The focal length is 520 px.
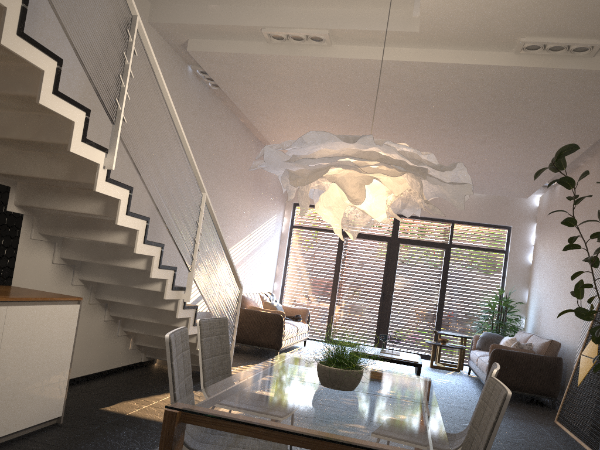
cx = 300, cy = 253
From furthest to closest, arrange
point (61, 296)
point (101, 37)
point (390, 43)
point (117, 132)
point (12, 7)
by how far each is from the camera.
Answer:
point (390, 43) → point (61, 296) → point (117, 132) → point (101, 37) → point (12, 7)

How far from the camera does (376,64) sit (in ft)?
16.6

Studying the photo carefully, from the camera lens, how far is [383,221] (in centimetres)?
255

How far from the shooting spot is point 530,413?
640cm

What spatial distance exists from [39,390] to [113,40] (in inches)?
88.4

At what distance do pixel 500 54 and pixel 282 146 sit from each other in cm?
323

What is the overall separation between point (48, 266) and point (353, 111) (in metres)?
4.03

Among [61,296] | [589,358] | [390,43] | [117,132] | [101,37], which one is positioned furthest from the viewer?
[589,358]

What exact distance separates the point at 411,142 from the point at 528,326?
4.72 m

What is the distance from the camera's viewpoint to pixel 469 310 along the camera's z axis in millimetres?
10590

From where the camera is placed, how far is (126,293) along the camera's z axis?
15.6 feet

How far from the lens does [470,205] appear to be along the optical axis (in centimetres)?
1059

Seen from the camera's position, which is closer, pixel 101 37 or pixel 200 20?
pixel 101 37

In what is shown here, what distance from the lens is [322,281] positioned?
11.3 m

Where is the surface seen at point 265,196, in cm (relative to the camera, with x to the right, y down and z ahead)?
(-65, -108, 982)

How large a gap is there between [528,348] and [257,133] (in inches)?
210

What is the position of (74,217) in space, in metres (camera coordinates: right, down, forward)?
(-1.71, -0.28, 3.94)

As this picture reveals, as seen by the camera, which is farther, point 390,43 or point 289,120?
point 289,120

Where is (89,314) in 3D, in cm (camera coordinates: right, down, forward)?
(-196, 57, 483)

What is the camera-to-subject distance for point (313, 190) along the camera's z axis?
10.1ft

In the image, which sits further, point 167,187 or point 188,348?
point 167,187

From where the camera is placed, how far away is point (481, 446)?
6.62ft

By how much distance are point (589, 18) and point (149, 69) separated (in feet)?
11.0
